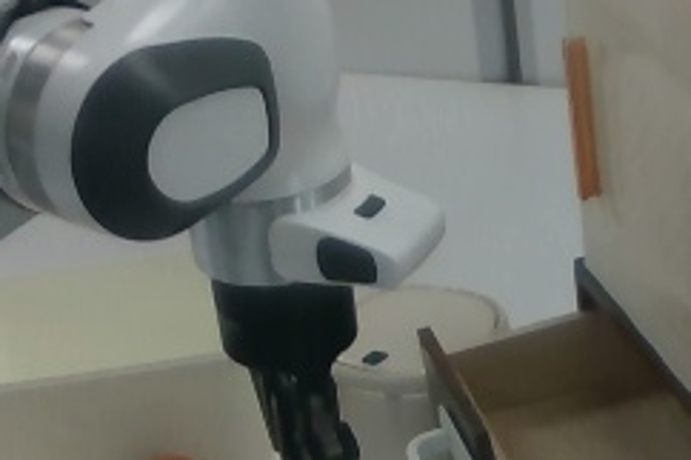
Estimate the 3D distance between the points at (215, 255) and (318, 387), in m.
0.092
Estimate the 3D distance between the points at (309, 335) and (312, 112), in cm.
12.0
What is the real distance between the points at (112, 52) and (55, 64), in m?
0.027
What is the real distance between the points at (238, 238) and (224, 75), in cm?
10.7
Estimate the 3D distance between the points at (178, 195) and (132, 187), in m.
0.023
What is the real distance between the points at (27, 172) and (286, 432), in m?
0.228
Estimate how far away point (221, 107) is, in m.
0.770
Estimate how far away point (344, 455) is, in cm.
91.5
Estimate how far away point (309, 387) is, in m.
0.913
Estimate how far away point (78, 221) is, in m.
0.783
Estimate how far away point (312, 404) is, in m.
0.918
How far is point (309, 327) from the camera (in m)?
0.896
